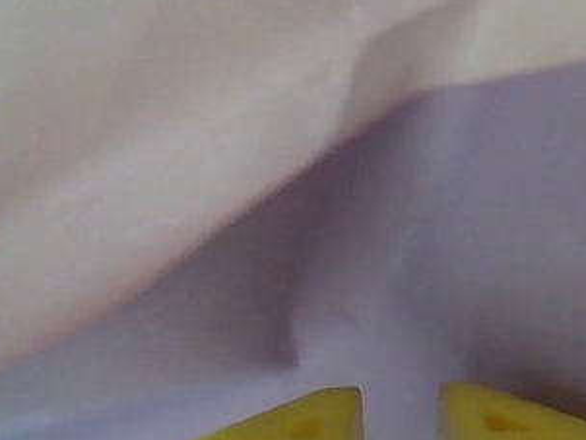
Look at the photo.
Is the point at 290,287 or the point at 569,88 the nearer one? point at 569,88
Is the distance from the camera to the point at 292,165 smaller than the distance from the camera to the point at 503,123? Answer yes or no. No.
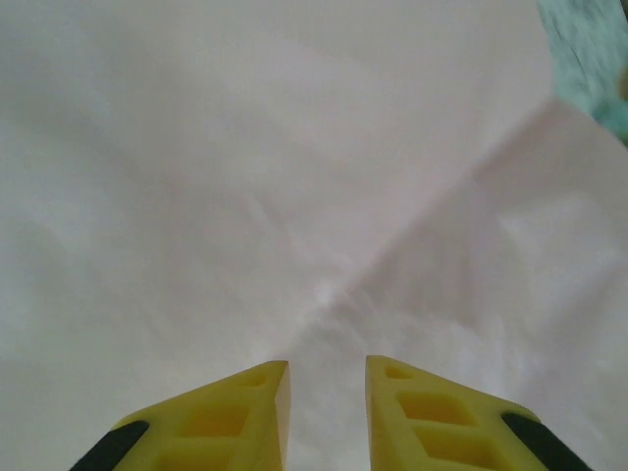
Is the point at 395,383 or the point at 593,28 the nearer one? point at 395,383
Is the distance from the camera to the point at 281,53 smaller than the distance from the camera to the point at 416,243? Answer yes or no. Yes.
